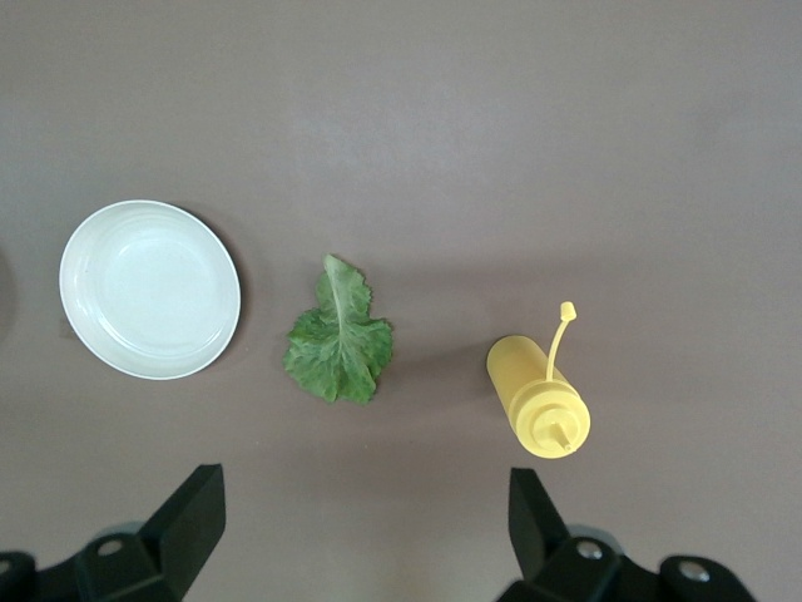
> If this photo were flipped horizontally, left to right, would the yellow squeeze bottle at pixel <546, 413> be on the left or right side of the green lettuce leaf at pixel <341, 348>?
left
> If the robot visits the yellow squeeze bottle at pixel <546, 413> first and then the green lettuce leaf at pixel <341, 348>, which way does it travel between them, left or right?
left
